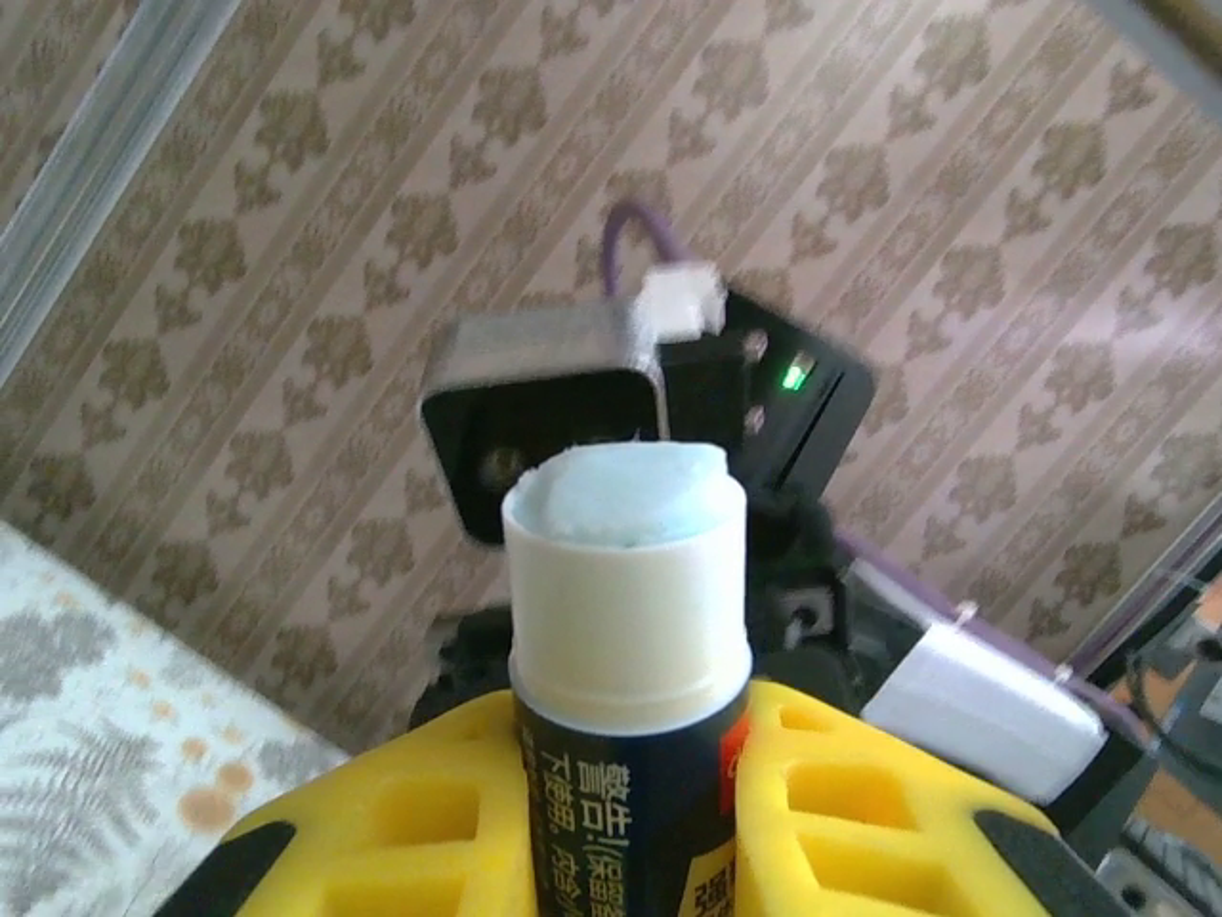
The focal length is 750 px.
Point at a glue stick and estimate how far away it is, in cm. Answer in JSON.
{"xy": [625, 533], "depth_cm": 6.4}
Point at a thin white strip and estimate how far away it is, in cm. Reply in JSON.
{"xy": [167, 42], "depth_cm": 62.4}
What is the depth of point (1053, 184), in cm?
67.1
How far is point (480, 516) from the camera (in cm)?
14.5
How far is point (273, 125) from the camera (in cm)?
65.6
